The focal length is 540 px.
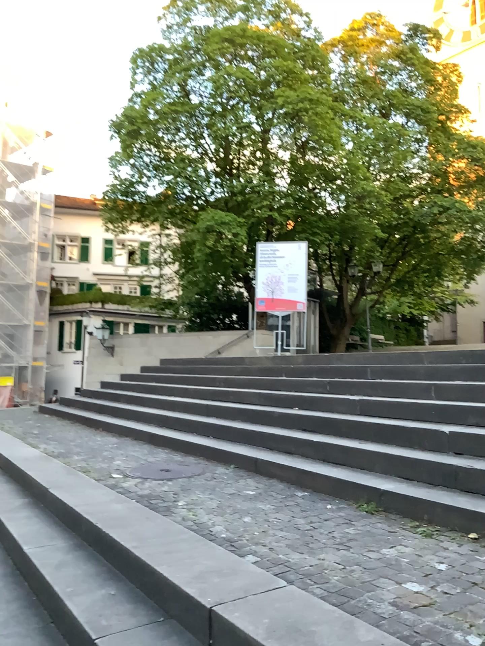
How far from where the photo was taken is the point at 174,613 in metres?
2.01

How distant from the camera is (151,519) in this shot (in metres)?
2.86

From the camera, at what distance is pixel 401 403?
4.41m

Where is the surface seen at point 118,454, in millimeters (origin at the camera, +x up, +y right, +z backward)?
(-1252, -1111, -4871)

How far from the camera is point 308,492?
361 cm

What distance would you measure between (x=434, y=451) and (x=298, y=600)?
1.96 meters

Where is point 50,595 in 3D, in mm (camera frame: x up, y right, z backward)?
(-1276, -870, -2453)

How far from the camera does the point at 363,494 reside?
3.33m

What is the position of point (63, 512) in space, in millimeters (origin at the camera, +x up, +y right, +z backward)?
(-1285, -1167, -3521)

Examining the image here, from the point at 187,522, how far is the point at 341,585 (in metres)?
1.09

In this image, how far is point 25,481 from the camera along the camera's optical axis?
4.29 m

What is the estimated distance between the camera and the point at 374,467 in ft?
11.7

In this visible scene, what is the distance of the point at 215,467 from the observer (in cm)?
446

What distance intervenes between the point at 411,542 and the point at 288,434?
7.44 feet

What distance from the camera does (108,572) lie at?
253 centimetres
